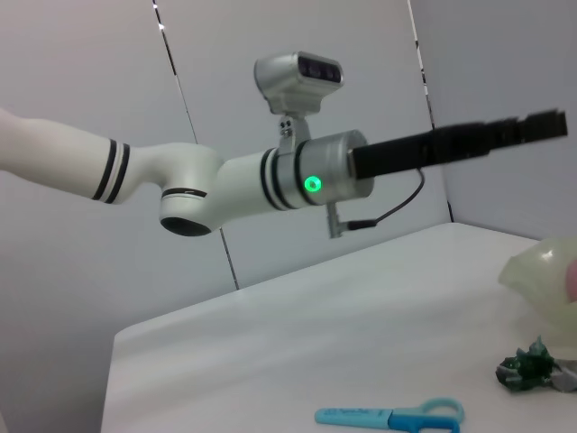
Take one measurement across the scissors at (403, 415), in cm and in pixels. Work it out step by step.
Real span ≈ 12.2 cm
Edge pixels: (315, 415), (463, 415)
Span in the image = 463 - 315 = 148 px
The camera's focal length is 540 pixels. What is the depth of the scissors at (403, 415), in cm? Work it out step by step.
Depth = focal length · real span / span in the image = 540 · 12.2 / 148 = 44.5 cm
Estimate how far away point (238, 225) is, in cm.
90.2
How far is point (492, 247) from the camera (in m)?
0.788
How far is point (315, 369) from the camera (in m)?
0.558
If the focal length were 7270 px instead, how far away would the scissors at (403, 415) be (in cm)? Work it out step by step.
Depth = focal length · real span / span in the image = 7270 · 12.2 / 148 = 599.3 cm
